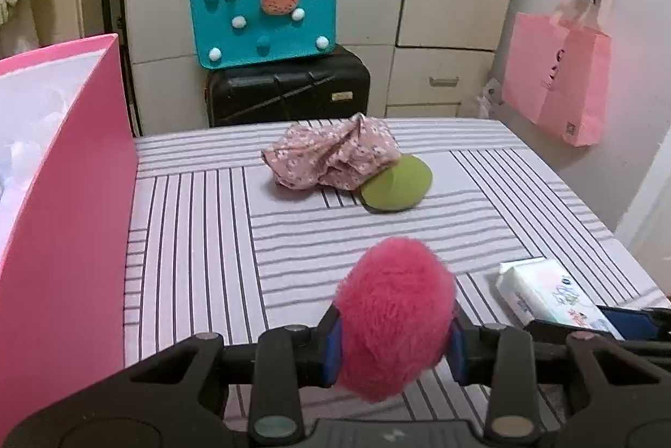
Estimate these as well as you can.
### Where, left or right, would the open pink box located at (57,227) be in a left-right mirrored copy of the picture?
right

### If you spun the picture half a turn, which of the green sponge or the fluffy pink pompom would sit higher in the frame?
the fluffy pink pompom

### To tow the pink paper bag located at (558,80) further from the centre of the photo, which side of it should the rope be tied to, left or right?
right

